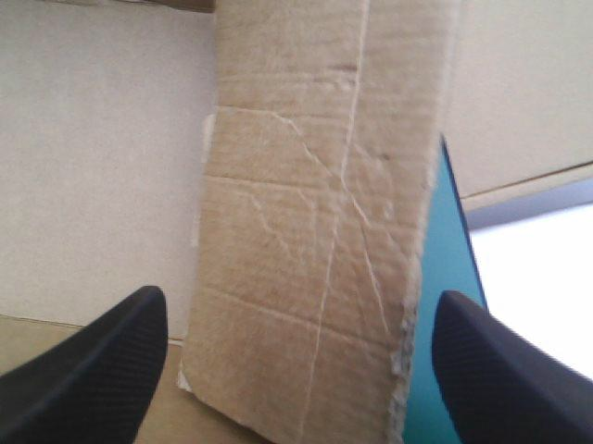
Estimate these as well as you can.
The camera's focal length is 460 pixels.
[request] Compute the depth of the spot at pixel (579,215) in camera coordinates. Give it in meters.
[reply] 0.336 meters.
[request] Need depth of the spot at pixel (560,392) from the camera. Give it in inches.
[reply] 3.0 inches.
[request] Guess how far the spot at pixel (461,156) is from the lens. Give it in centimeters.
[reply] 33.0 centimeters.
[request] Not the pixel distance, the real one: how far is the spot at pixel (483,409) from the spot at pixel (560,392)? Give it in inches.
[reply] 0.9 inches.
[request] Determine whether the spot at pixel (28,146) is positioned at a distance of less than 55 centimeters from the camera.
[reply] Yep.
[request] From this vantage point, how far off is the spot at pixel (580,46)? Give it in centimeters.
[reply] 32.9 centimeters.
